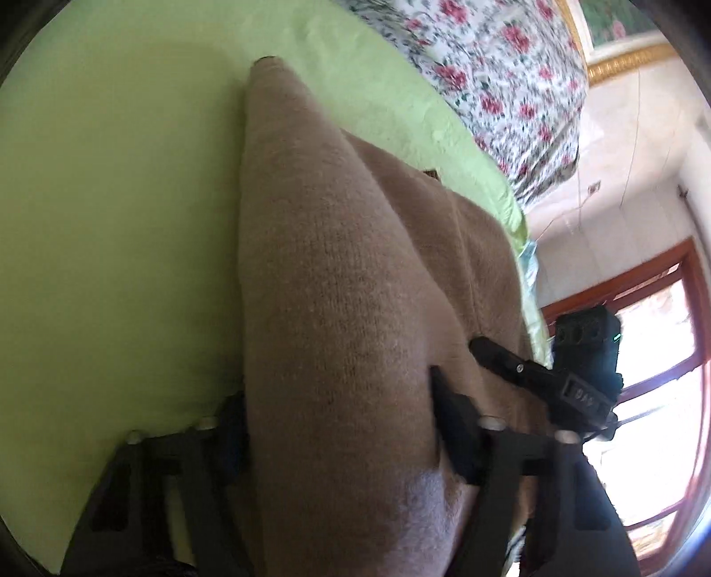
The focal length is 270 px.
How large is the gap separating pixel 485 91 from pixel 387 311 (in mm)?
419

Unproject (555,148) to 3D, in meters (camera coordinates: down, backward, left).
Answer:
(-0.375, -0.472, -0.519)

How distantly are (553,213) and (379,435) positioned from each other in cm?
172.9

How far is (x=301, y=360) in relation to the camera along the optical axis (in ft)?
0.249

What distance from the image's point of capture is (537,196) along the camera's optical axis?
2.106 feet

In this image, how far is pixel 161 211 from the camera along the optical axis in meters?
0.093

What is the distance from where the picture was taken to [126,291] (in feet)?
0.257

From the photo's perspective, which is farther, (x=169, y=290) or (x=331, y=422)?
(x=169, y=290)

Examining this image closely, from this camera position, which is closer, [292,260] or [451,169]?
[292,260]

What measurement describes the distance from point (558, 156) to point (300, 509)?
0.842 m

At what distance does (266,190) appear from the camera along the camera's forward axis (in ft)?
0.310

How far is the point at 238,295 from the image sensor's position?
0.113 meters

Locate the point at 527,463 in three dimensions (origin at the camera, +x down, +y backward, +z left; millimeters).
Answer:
(51, -59, -54)

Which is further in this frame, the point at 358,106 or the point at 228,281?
the point at 358,106

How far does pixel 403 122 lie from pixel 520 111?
292mm

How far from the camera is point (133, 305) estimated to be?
80 mm

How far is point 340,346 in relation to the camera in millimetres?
78

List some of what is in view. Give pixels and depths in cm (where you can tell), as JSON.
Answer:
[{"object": "beige fleece garment", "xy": [333, 266], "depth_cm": 8.5}, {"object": "wood-framed window", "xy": [657, 355]}, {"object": "green bedsheet", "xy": [111, 221]}]
